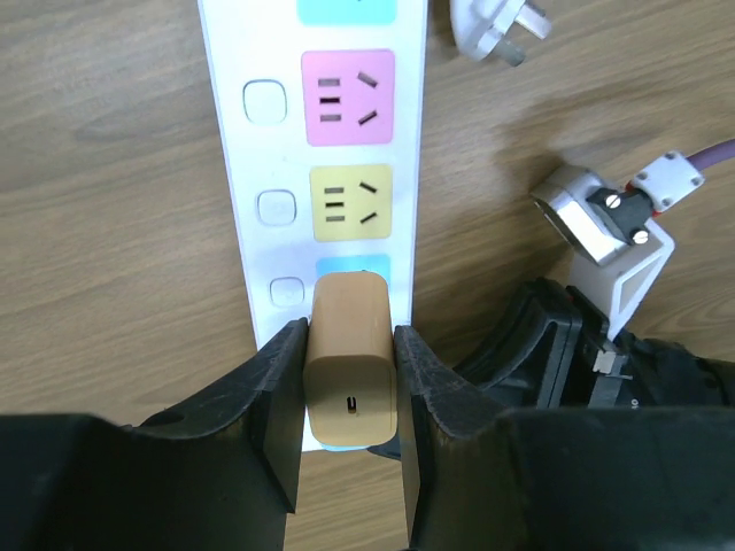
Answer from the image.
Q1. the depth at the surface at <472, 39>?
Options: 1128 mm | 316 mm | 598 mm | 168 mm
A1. 168 mm

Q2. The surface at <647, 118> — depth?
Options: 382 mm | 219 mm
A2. 219 mm

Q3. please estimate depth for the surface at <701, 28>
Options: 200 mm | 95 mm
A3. 200 mm

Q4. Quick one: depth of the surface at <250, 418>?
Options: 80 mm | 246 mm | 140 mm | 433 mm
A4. 80 mm

